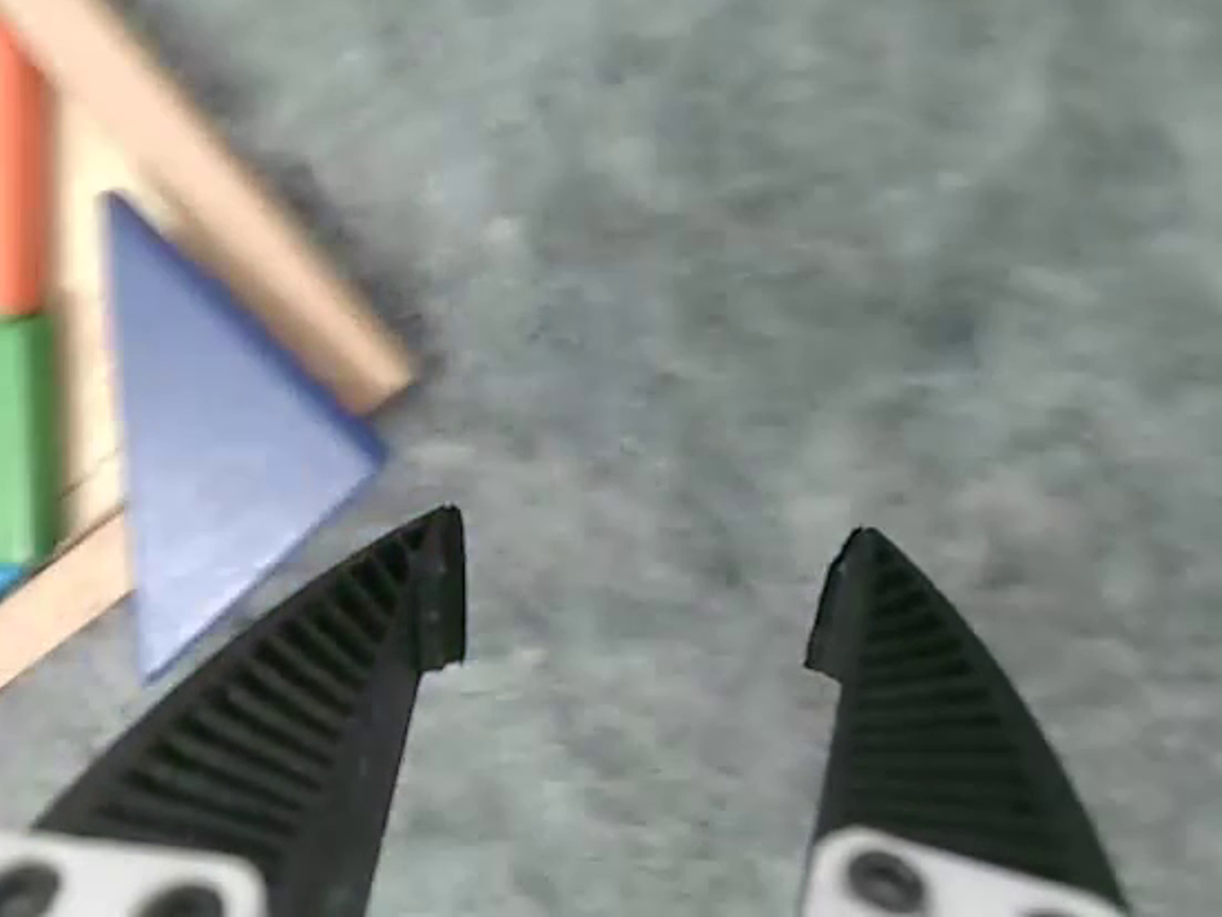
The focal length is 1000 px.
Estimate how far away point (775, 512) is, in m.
0.147
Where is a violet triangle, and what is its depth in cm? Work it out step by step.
Location: (215, 439)
Edge pixels: (121, 437), (353, 416)
Span in the image = sqrt((353 - 121)^2 + (437 - 416)^2) = 233 px
Real span ≈ 3.1 cm
Distance = focal length * real span / span in the image = 1000 * 3.1 / 233 = 13.3 cm
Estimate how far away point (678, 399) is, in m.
0.144
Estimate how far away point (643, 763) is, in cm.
15.7
